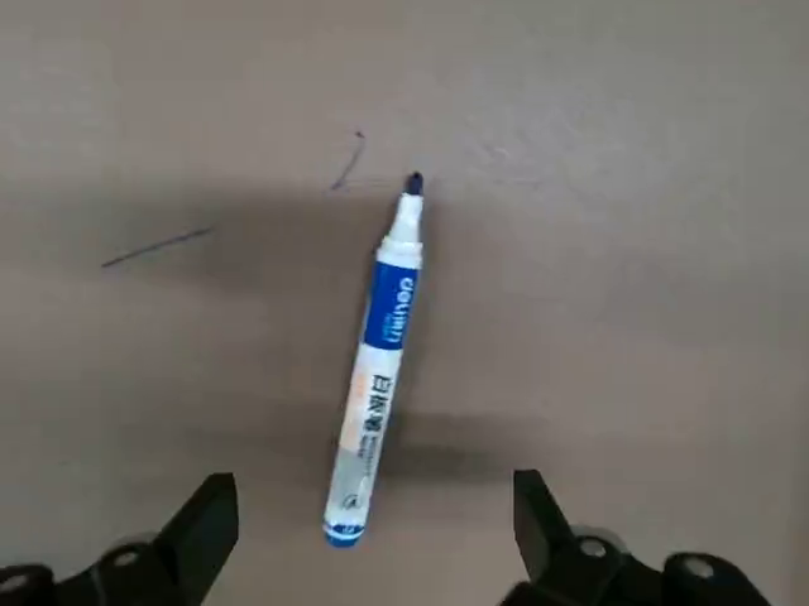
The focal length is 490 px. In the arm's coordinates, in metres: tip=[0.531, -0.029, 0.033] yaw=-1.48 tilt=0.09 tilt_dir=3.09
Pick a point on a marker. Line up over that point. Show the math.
Marker: pixel (373, 366)
Where the gripper would land: (382, 448)
Offset right in the picture ~ -0.002 m
Offset up in the picture ~ 0.031 m
Picture right, in the arm's axes = (cos(yaw), sin(yaw)) = (cos(-1.48), sin(-1.48)) = (0.091, -0.996)
Picture up, in the arm's axes = (-sin(yaw), cos(yaw)) = (0.996, 0.091)
Move = offset right * picture right + offset up * picture up = -0.002 * (0.091, -0.996) + 0.031 * (0.996, 0.091) = (0.031, 0.005) m
Target = tip + move = (0.531, -0.029) + (0.031, 0.005) = (0.562, -0.024) m
Length of the move = sqrt(0.031**2 + 0.005**2) = 0.031 m
Lined up before the move (within 0.02 m)? 0.031 >= 0.02, so no
